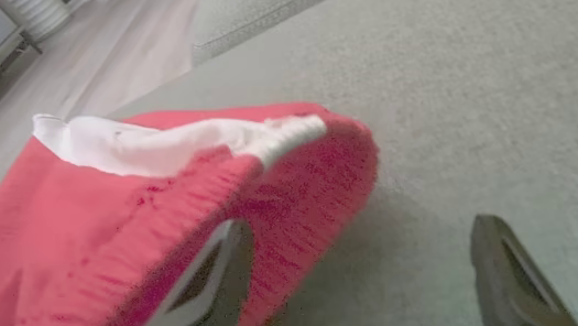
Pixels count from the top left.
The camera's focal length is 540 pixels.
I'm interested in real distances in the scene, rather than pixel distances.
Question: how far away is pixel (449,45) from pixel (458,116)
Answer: 4.6 centimeters

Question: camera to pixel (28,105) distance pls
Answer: 233.1 centimeters

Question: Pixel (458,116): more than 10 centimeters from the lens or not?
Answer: Yes

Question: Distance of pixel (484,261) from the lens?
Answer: 9.0 centimeters

